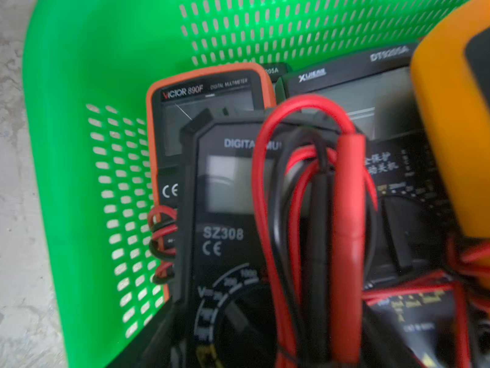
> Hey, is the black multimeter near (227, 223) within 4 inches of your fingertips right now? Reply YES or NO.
YES.
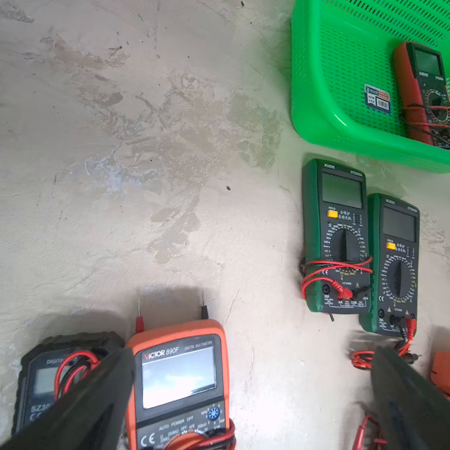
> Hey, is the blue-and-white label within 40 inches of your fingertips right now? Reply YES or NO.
YES.
